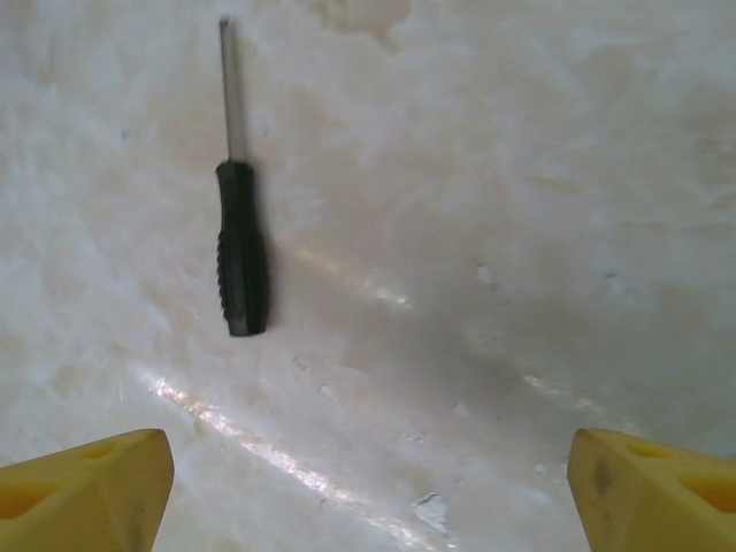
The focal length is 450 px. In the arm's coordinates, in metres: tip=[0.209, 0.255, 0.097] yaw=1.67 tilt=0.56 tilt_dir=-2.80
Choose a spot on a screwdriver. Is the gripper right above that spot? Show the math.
Screwdriver: pixel (239, 236)
Going straight down, the gripper lands at: (403, 386)
Error right in the picture ≈ -0.067 m
Error up in the picture ≈ 0.064 m
Picture right, in the arm's axes = (cos(yaw), sin(yaw)) = (cos(1.67), sin(1.67)) = (-0.099, 0.995)
Picture up, in the arm's axes = (-sin(yaw), cos(yaw)) = (-0.995, -0.099)
Move = error right · picture right + error up · picture up = -0.067 · (-0.099, 0.995) + 0.064 · (-0.995, -0.099) = (-0.057, -0.073) m
Target = tip + move = (0.209, 0.255) + (-0.057, -0.073) = (0.152, 0.182) m
Length of the move = √((-0.057)² + (-0.073)²) = 0.093 m
Lined up (within 0.02 m)? 0.093 ≥ 0.02, so no
